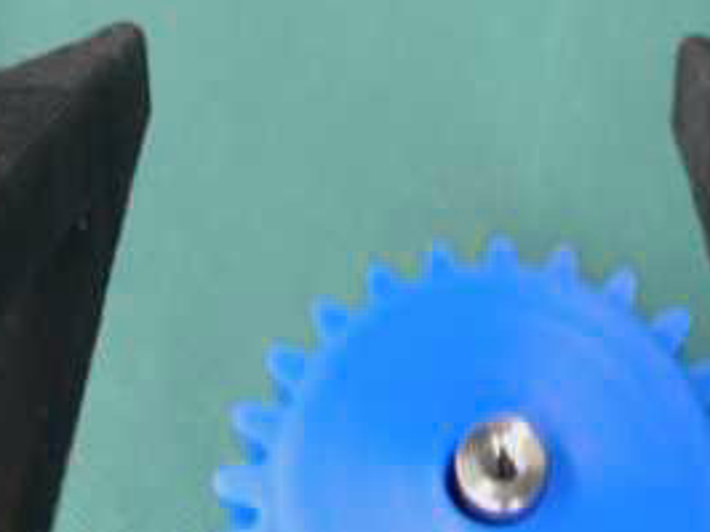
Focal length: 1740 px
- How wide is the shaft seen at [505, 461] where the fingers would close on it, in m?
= 0.013
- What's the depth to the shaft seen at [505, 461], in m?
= 0.226
